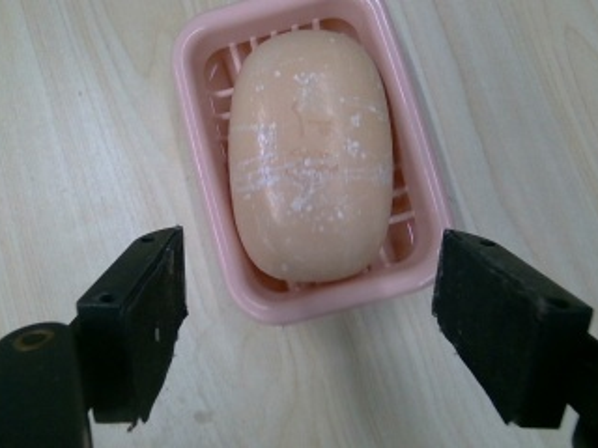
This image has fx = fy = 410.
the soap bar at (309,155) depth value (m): 0.137
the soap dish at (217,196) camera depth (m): 0.148
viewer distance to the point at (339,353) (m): 0.176
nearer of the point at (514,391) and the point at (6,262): point at (514,391)
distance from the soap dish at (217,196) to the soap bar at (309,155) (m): 0.038
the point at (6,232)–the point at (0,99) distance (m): 0.064
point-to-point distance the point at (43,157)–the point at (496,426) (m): 0.232
